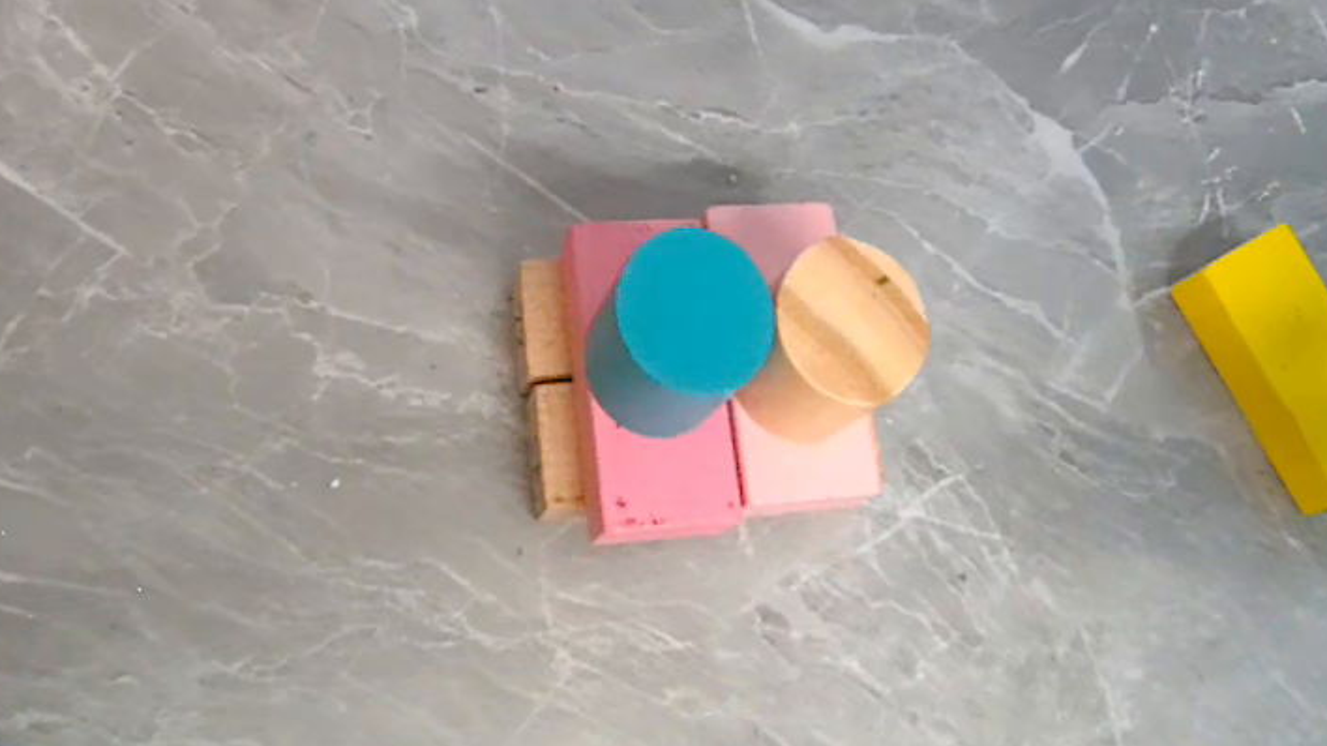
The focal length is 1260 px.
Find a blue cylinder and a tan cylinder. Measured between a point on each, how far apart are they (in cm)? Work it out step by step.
Blue cylinder: pixel (681, 342), depth ≈ 22.4 cm
Tan cylinder: pixel (855, 334), depth ≈ 23.2 cm
Gap across the image ≈ 3.3 cm
Depth gap = 23.2 - 22.4 = 0.8 cm
Distance = √(gap across the image² + depth gap²) = √(3.3² + 0.8²) = 3.4 cm
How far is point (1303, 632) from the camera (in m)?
0.300
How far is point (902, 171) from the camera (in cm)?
31.7
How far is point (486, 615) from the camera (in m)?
0.261
